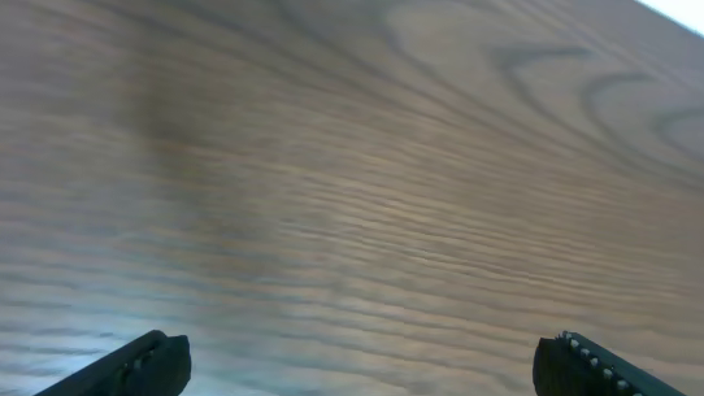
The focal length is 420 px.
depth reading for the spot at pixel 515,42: 0.323 meters
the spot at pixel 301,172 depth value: 0.259 meters
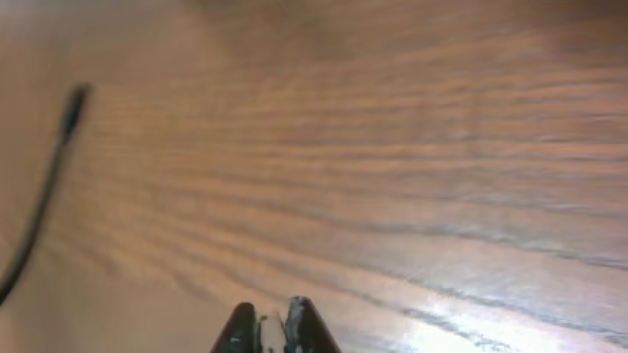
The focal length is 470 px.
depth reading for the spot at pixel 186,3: 0.262 meters
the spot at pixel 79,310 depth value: 0.359 meters
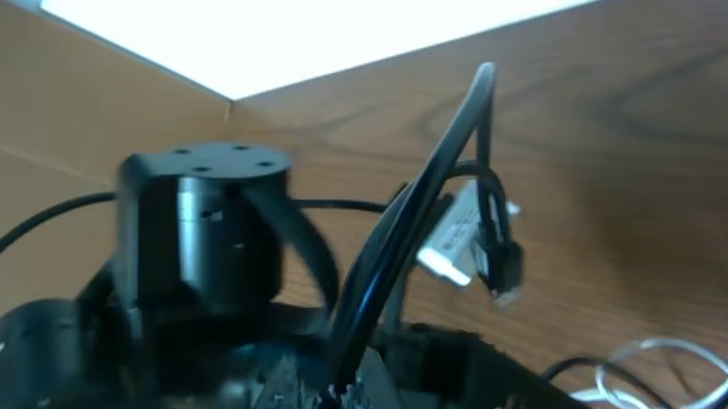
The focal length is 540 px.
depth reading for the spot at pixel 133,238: 0.195 meters
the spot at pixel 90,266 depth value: 0.844 meters
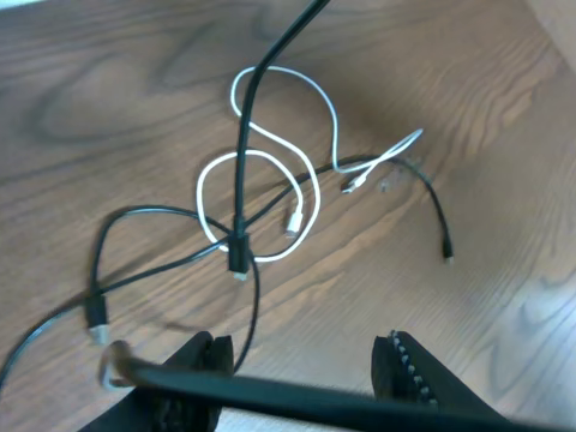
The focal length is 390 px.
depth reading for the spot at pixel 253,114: 0.394 meters
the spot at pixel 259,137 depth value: 0.390 meters
